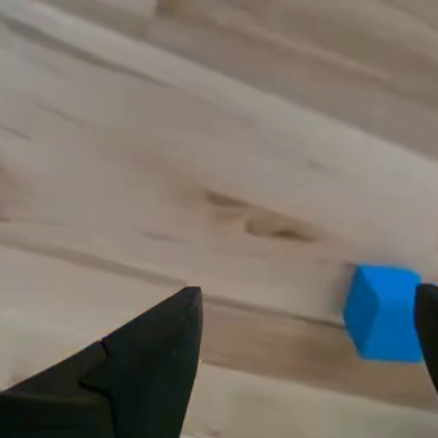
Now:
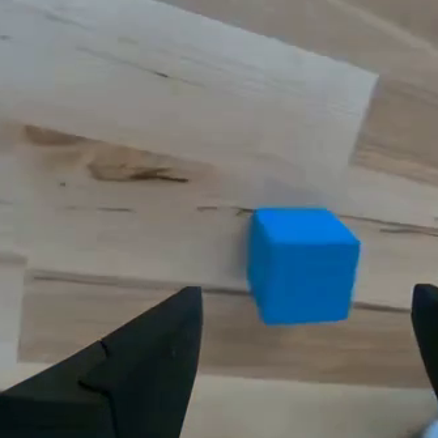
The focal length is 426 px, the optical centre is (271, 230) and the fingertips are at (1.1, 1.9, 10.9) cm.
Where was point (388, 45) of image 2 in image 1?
out of view
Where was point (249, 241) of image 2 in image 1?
[350, 287]
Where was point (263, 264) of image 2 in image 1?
[358, 305]
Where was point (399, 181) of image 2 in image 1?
out of view
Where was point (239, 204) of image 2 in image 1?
[348, 260]
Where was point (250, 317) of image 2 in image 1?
[345, 346]
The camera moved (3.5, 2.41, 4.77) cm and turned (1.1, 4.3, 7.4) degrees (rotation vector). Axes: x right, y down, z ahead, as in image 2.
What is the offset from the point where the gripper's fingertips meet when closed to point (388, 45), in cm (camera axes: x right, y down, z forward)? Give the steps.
In image 1: out of view, so can't triangulate
Estimated depth ≈ 14.9 cm
Right of the camera = (x - centre x) × depth / focal length = (388 - 271) × 14.9 / 426 = 4.1 cm
Down from the camera = (y - centre y) × depth / focal length = (45 - 230) × 14.9 / 426 = -6.5 cm
From the fingertips = (right, down, depth) - fingertips = (4.1, -6.5, 14.9) - (1.1, 1.9, 10.9) = (3.0, -8.4, 4.0) cm
Between the fingers? no
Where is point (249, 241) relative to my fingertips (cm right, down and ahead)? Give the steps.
In image 1: (350, 287)
Lens distortion: small
Without the rotation = (350, 287) rotated by (-1.1, -4.3, -7.4) degrees = (325, 286)
Parallax in x = 325 - 249 = 76 px
Pixels from centre = 325 - 271 = 54 px
Depth = (focal length × move right - pixels from centre × move ahead) / parallax = (426 × 3.5 - 54 × 4.77) / 76 = (1491 - 257.58) / 76 = 1233.42 / 76 = 16.2 cm
Right of the camera = (x - centre x) × depth / focal length = (249 - 271) × 16.2 / 426 = -0.8 cm
Down from the camera = (y - centre y) × depth / focal length = (241 - 230) × 16.2 / 426 = 0.4 cm
From the fingertips = (right, down, depth) - fingertips = (-0.8, 0.4, 16.2) - (1.1, 1.9, 10.9) = (-1.9, -1.5, 5.3) cm
Between the fingers? no
